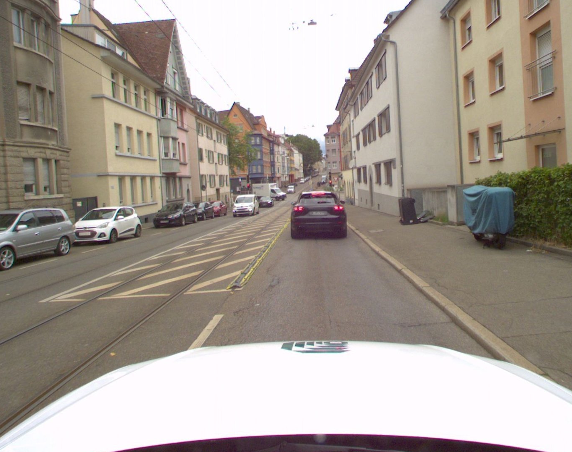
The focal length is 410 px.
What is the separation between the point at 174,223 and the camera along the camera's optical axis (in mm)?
25126

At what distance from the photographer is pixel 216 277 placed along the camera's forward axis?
8.30m

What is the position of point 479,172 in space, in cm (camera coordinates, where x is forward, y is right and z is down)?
(1718, 850, -231)

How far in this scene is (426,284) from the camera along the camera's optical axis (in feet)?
21.2

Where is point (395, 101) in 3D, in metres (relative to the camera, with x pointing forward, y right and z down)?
(19.73, 5.56, -6.17)

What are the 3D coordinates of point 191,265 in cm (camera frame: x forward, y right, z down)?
(1005, -222, 90)

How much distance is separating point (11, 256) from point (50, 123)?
418 inches

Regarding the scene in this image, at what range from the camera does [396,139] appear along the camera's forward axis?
20.0m

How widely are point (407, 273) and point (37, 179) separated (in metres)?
17.5

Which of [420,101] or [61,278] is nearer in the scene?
[61,278]

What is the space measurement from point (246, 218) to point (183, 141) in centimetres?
1392

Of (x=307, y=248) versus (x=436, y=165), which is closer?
(x=307, y=248)

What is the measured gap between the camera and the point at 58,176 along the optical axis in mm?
20383

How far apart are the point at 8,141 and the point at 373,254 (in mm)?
15643

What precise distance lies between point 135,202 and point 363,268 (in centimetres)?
2351

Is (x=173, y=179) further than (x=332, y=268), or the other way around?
(x=173, y=179)

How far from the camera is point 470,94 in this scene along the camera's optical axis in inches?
707

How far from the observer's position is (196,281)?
807 cm

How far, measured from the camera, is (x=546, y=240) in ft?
27.2

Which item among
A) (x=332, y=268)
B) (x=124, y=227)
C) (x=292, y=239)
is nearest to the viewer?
(x=332, y=268)

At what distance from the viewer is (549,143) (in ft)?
38.9

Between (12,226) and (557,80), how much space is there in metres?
16.0

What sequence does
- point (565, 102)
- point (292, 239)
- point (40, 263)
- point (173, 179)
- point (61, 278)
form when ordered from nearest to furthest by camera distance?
point (61, 278) < point (565, 102) < point (40, 263) < point (292, 239) < point (173, 179)
